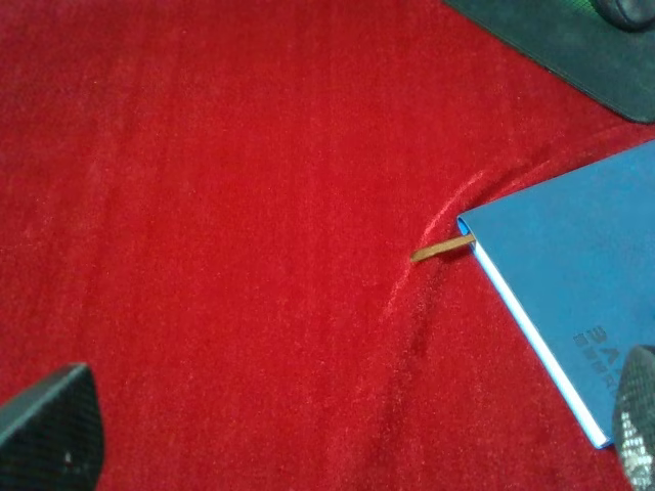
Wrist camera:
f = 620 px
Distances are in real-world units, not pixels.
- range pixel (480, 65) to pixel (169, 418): 35.2 centimeters.
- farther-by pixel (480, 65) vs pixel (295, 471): 18.2 centimeters.
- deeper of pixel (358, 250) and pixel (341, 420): Pixel (358, 250).
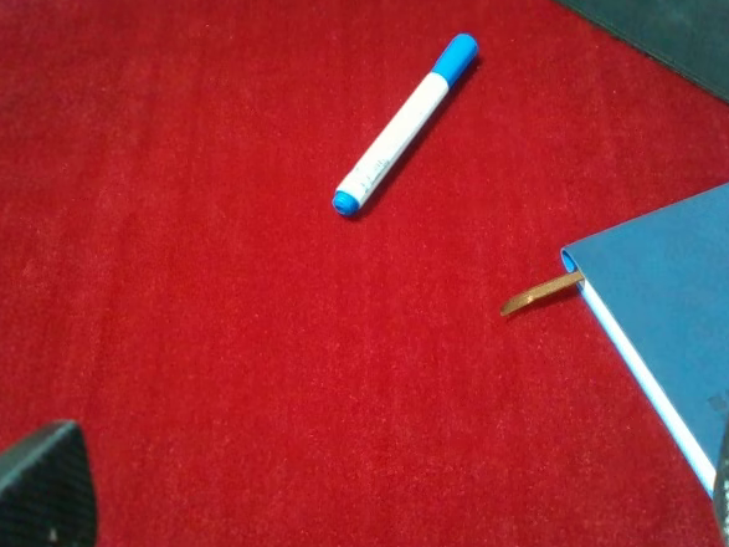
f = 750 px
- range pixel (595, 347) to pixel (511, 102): 17.7 centimeters.
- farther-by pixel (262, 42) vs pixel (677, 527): 40.3 centimeters.
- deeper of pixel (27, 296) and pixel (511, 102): Pixel (511, 102).
